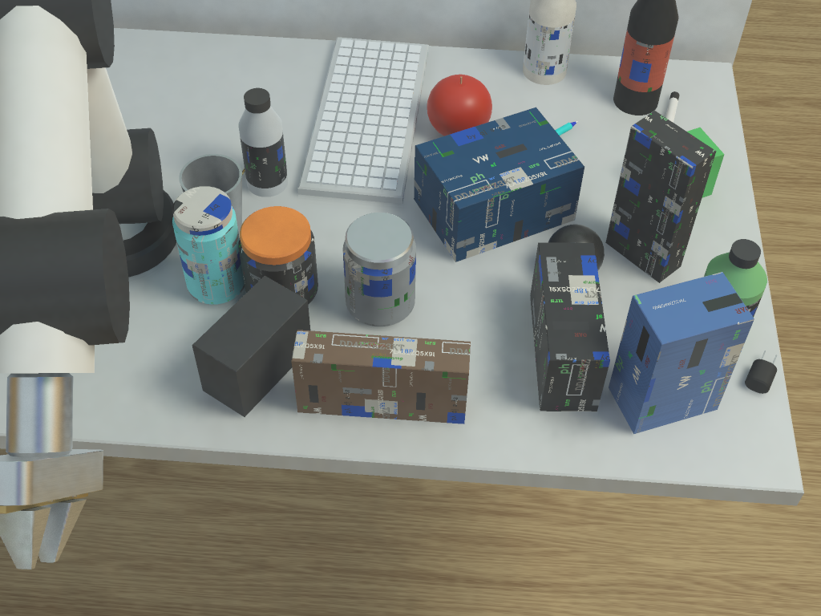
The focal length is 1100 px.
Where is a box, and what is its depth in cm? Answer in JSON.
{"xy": [678, 351], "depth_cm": 105.1}
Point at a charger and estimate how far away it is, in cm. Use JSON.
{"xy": [761, 375], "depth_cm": 117.5}
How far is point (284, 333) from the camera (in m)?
1.146
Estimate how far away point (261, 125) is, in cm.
128.3
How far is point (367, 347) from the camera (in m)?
1.104
